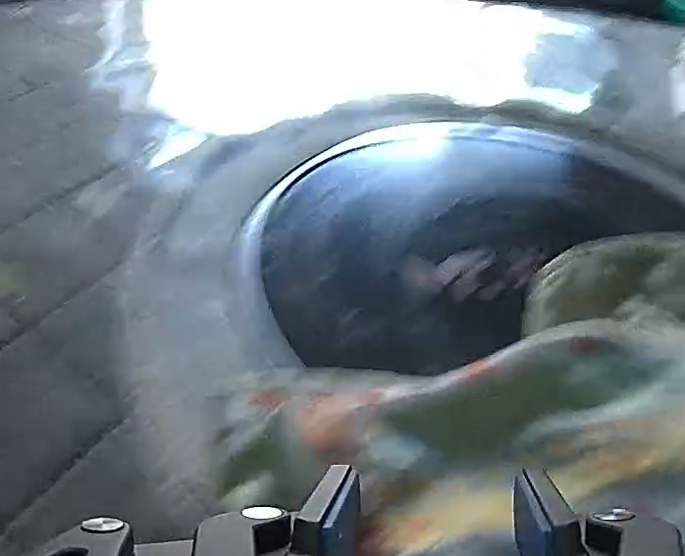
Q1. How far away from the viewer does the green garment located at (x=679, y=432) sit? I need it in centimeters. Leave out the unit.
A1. 19

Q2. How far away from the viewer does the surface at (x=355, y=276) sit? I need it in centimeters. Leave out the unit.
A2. 28

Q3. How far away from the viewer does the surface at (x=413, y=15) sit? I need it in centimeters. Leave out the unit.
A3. 52

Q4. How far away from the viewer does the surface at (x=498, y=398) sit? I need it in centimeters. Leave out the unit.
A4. 20

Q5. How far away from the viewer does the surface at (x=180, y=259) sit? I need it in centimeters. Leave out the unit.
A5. 27

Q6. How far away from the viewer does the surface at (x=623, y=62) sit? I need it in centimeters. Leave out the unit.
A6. 50

